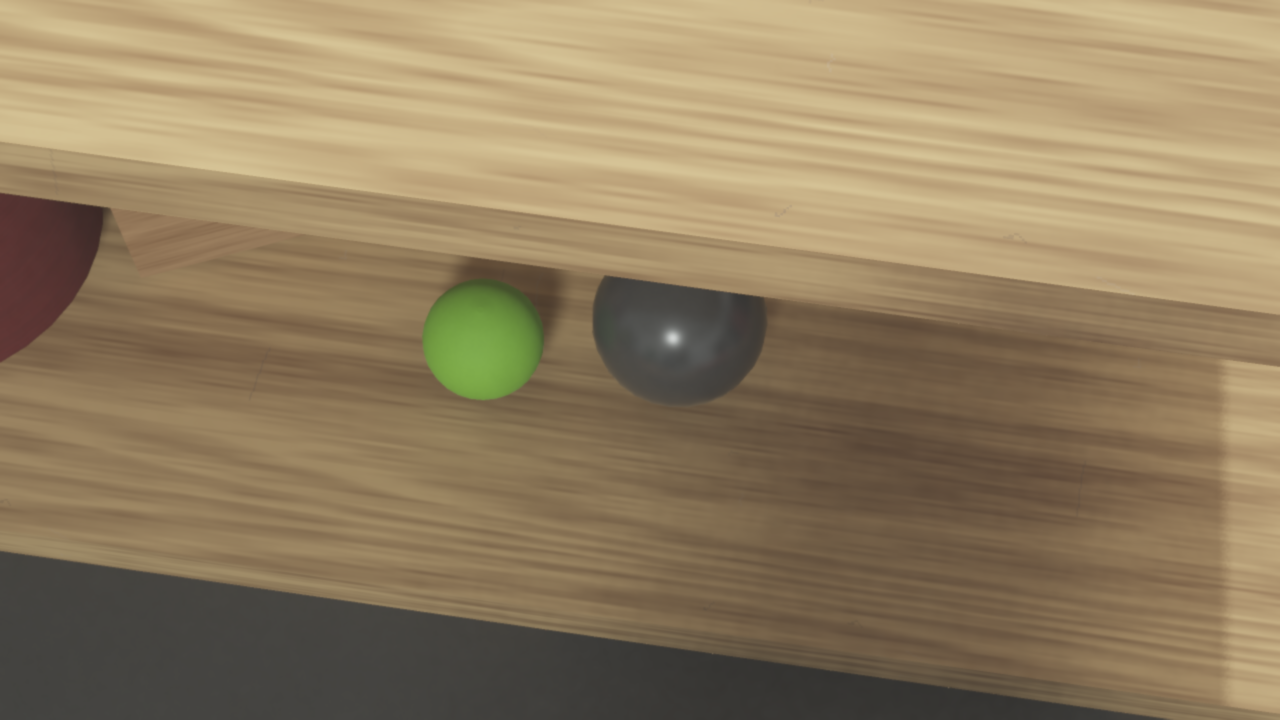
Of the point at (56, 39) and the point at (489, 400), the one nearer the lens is the point at (56, 39).
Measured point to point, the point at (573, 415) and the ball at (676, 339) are 1.6 in apart.
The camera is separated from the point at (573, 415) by 16.5 in.
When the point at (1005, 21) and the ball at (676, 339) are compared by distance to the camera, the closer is the point at (1005, 21).
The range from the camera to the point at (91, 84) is 10.2 in.
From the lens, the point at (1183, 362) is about 16.9 in away.
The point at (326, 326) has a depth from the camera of 16.9 in.
